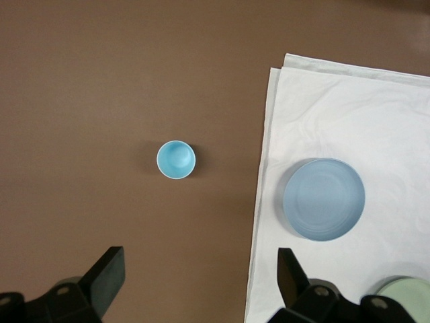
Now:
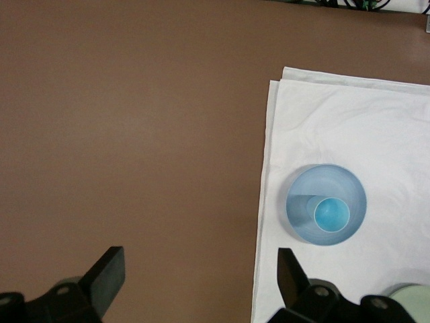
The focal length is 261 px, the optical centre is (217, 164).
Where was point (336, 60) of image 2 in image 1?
[340, 48]
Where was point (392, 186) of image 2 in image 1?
[391, 181]
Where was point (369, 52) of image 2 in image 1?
[375, 40]
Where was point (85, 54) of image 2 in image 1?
[67, 33]
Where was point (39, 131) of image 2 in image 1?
[18, 119]
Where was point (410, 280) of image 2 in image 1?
[402, 273]
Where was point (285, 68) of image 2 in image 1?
[287, 55]
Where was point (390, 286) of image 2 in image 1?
[382, 279]
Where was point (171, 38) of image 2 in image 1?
[164, 18]
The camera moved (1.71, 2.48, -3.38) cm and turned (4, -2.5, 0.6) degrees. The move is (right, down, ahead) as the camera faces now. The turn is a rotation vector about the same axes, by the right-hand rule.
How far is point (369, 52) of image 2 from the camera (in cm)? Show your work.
In image 1: (375, 40)
Lens distortion: small
With the camera's turn undone = (375, 40) rotated by (-4, 2.5, -0.6) degrees = (385, 57)
Parallax in x = 385 - 369 = 16 px
Pixels from centre = 385 - 217 = 168 px
Depth = (focal length · move right - pixels from centre · move ahead) / parallax = (261 · 1.71 - 168 · (-3.38)) / 16 = (446.31 - (-567.84)) / 16 = 1014.15 / 16 = 63.4 cm
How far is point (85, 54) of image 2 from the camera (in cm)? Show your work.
In image 1: (67, 33)
Lens distortion: small
With the camera's turn undone = (67, 33) rotated by (-4, 2.5, -0.6) degrees = (85, 59)
Parallax in y = 59 - 54 = 5 px, too small to triangulate
Estimated depth ≈ 62.2 cm
